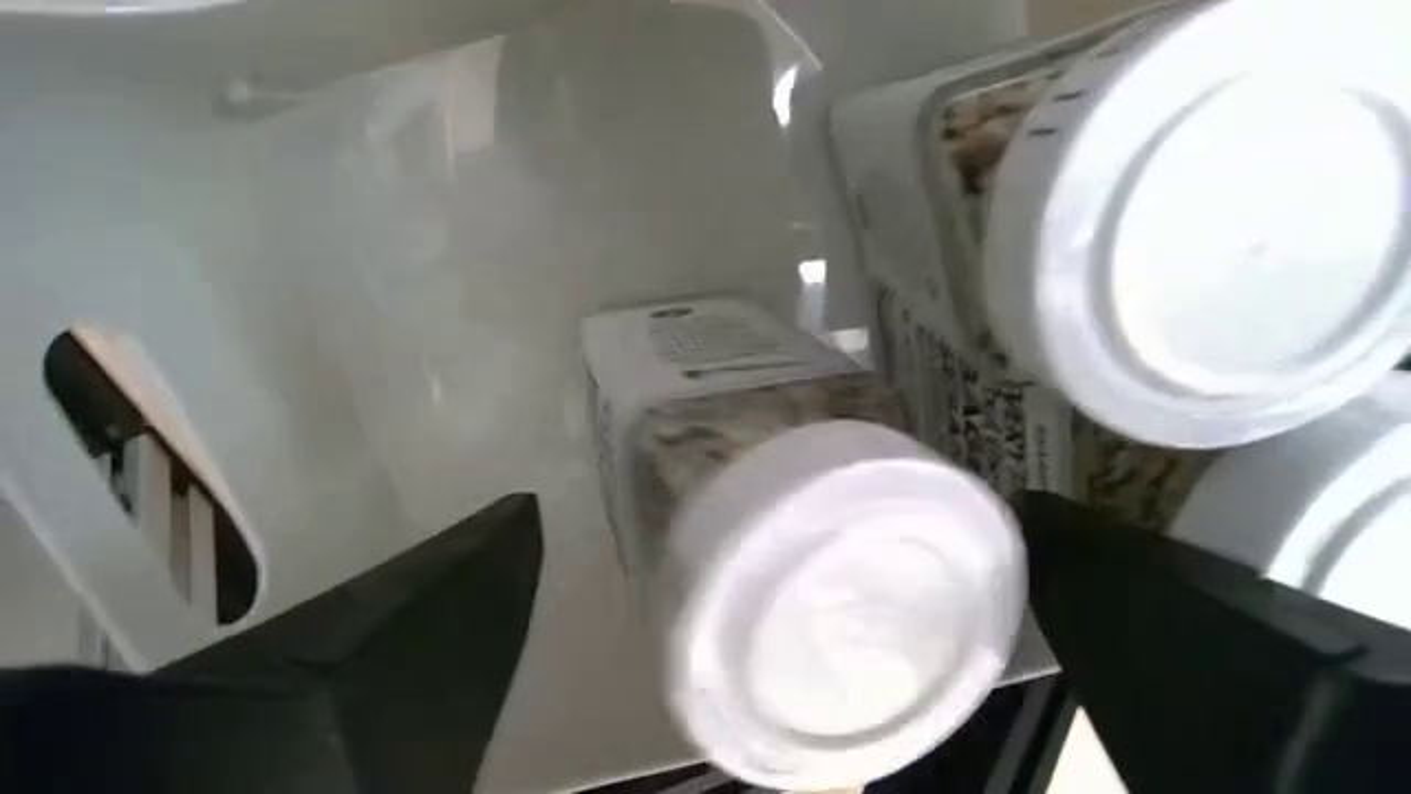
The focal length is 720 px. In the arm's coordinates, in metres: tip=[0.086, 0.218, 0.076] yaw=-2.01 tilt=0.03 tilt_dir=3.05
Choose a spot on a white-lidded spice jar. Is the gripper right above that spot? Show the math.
White-lidded spice jar: pixel (849, 596)
Spot straight below the gripper: (784, 522)
Offset right in the picture ≈ 0.003 m
Offset up in the picture ≈ 0.009 m (measured parallel to the ground, though from here the point appears below the landing spot)
Picture right, in the arm's axes = (cos(yaw), sin(yaw)) = (cos(-2.01), sin(-2.01)) = (-0.425, -0.905)
Picture up, in the arm's axes = (-sin(yaw), cos(yaw)) = (0.905, -0.425)
Move = offset right × picture right + offset up × picture up = 0.003 × (-0.425, -0.905) + 0.009 × (0.905, -0.425) = (0.007, -0.007) m
Goal = tip + move = (0.086, 0.218) + (0.007, -0.007) = (0.093, 0.211) m
Distance to move = √(0.007² + (-0.007)²) = 0.010 m
Lined up (within 0.02 m)? 0.010 < 0.02, so yes
